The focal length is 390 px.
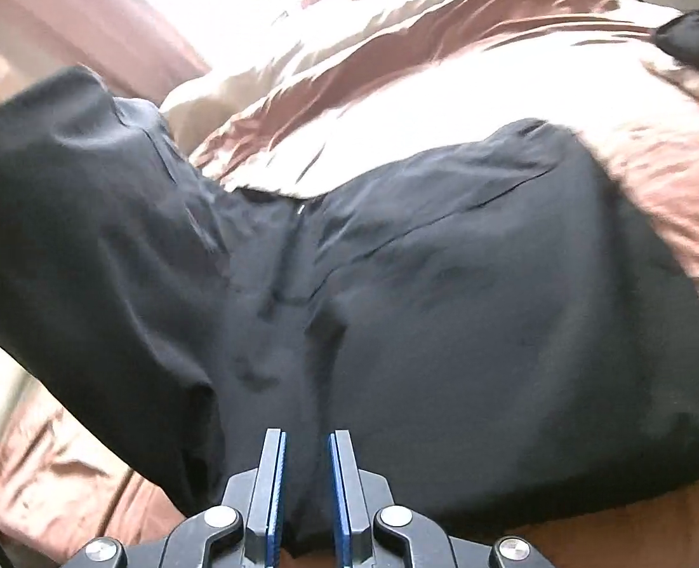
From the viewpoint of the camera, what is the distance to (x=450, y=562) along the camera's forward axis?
0.062 m

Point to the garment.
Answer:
(502, 308)

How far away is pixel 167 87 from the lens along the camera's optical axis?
1533 millimetres

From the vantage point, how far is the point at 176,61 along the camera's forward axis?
145.3 centimetres

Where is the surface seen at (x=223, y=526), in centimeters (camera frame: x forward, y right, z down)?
(7.0, -2.6, 5.1)

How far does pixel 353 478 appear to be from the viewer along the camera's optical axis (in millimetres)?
94

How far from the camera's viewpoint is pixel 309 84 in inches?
33.77

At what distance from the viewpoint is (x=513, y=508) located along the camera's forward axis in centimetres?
12.8

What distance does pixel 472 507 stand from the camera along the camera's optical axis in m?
0.128

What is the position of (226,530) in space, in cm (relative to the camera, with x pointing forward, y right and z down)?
(6.9, -2.5, 5.2)

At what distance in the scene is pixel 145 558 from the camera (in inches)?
2.34

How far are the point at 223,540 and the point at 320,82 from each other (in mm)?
943

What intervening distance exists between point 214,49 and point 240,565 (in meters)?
1.973

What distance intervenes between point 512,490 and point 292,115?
0.949 metres
